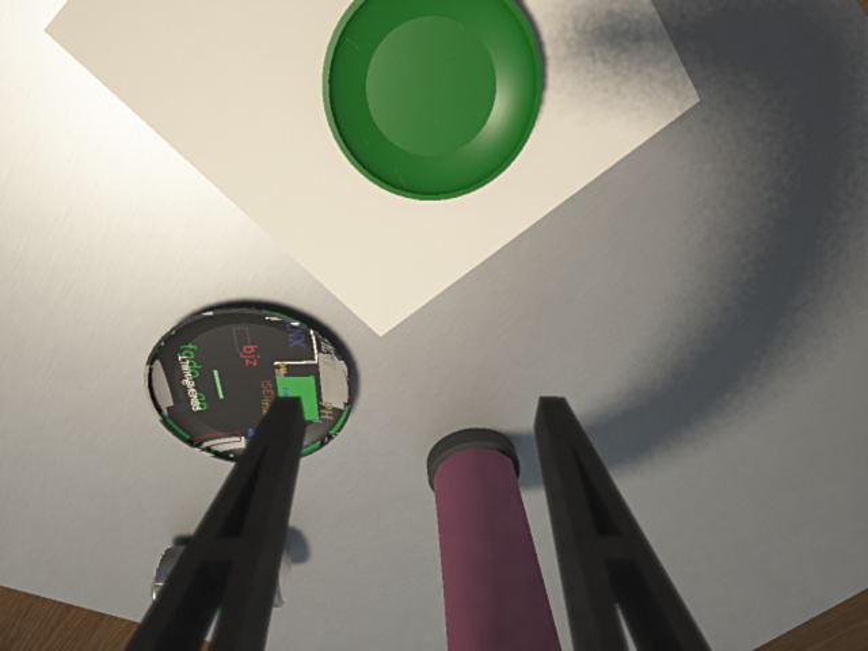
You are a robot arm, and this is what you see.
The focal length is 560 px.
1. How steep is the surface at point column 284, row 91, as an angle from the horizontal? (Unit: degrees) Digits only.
0
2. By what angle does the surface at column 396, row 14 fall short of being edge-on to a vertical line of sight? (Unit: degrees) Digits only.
67
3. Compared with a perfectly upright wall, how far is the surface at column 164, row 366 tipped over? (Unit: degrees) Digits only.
69
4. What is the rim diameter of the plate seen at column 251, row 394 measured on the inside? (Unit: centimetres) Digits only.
16.2
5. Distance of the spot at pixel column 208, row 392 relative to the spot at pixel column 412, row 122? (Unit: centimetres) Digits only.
28.2
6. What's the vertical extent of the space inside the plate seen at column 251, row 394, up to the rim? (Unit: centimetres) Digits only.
1.2
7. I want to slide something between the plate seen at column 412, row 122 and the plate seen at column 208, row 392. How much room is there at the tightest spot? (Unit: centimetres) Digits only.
12.6
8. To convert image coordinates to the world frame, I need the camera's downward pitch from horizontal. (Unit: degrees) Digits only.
56
